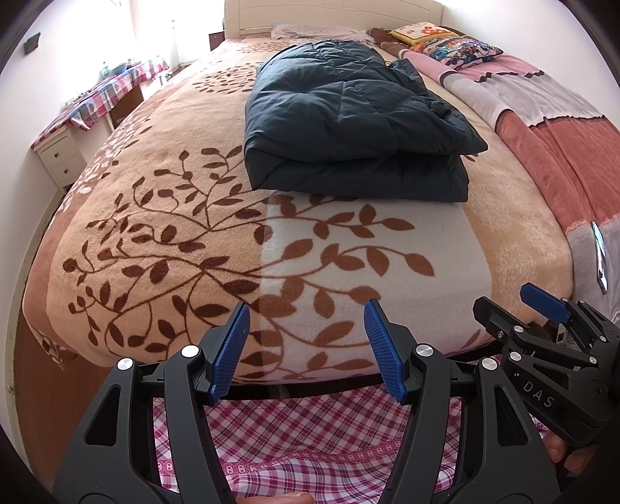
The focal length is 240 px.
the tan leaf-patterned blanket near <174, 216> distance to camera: 23.9 cm
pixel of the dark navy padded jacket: <348, 120>
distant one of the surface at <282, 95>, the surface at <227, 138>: the surface at <227, 138>
